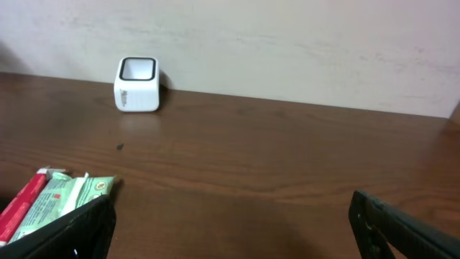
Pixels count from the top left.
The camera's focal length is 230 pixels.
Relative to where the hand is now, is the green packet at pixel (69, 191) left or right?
Left.
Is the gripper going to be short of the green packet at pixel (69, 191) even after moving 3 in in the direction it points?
Yes.
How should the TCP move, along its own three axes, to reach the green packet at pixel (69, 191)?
Left: 7.3 in / down: 4.2 in / forward: 5.5 in.
